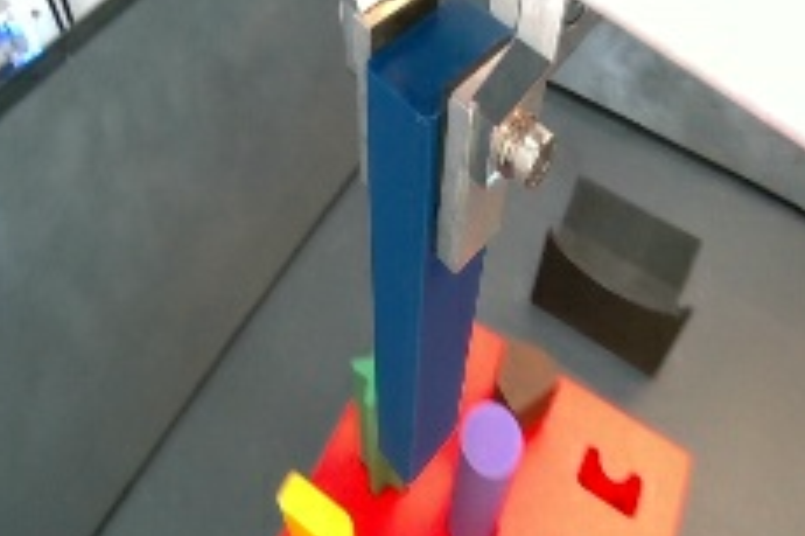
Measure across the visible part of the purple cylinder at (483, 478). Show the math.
Real size ≈ 2.8 cm
Edge pixels: (457, 475), (509, 481)
Size in the image = √((509 - 457)² + (481 - 475)²) = 52 px
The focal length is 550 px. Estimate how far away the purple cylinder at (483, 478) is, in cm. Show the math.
Distance from the camera = focal length · real size / size in the image = 550 · 2.8 / 52 = 29.6 cm
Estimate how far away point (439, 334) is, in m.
0.19
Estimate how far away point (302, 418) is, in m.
0.46
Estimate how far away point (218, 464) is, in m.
0.44
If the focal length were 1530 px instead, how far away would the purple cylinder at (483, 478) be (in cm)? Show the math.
Distance from the camera = focal length · real size / size in the image = 1530 · 2.8 / 52 = 82.4 cm
